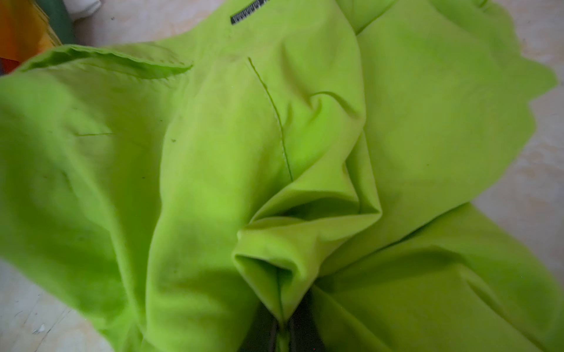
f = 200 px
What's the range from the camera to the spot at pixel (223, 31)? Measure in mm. 161
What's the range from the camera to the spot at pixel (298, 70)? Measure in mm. 106
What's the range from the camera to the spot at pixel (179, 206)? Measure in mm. 92
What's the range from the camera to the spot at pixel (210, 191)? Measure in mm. 92
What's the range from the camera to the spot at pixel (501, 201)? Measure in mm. 126
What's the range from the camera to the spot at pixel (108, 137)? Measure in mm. 114
